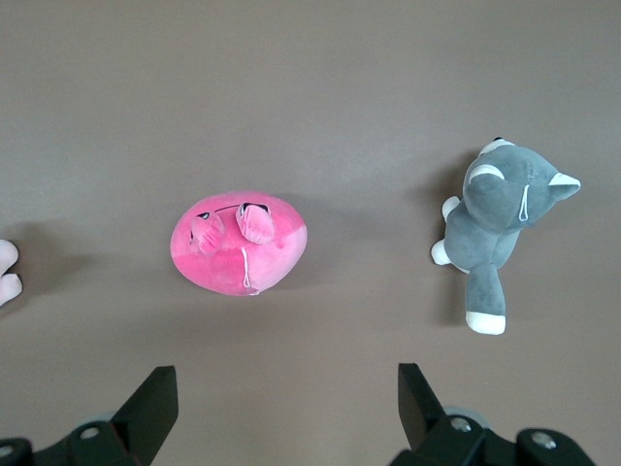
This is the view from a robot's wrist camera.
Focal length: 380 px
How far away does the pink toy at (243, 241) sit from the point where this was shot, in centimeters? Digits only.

45.3

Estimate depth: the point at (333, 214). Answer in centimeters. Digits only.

61.3

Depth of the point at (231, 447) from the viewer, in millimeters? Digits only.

643

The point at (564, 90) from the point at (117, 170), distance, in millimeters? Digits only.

733

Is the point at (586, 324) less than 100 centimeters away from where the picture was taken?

yes

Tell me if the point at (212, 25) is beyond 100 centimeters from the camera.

no

